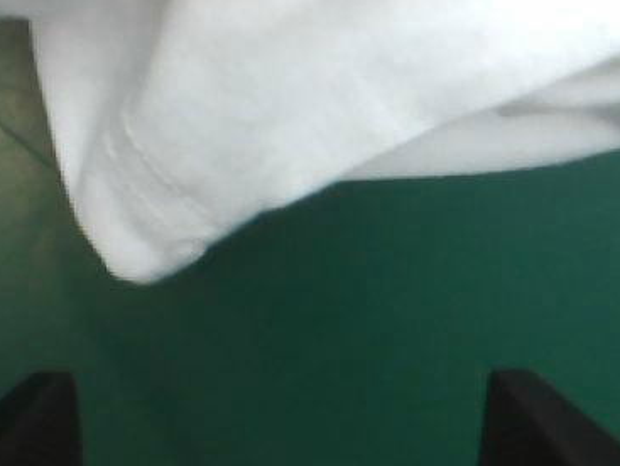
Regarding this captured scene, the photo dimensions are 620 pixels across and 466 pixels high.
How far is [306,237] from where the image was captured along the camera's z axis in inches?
6.05

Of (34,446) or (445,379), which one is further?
(445,379)

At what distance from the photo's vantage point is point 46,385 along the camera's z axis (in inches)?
4.27

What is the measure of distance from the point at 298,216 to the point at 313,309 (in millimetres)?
20

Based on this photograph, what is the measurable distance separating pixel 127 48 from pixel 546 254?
0.083m

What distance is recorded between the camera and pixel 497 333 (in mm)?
162

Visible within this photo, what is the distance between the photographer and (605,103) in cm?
13.7

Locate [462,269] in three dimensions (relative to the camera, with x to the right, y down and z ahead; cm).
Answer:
(2.8, 0.7, 15.7)

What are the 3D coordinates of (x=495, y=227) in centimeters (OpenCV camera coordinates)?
(3.4, -0.1, 15.3)

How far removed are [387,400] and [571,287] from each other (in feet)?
0.138

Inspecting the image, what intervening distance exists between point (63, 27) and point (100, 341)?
6.4 cm

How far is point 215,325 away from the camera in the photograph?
0.529 feet

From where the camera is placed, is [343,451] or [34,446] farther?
[343,451]

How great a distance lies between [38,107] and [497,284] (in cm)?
8.9

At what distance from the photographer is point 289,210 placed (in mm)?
151

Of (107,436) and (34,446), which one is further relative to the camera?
(107,436)

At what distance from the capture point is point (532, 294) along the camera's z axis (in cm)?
15.9

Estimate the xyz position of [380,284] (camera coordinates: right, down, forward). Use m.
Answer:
(0.013, 0.010, 0.158)

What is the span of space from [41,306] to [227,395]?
0.133 feet

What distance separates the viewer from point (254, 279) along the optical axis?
6.19 inches

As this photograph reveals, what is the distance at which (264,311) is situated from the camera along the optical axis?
0.160 m
